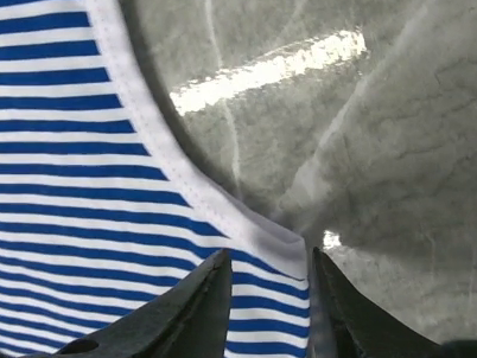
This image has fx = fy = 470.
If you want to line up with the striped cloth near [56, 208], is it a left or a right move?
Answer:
That's left.
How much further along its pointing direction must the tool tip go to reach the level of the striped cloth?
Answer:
45 mm from the fingertips.
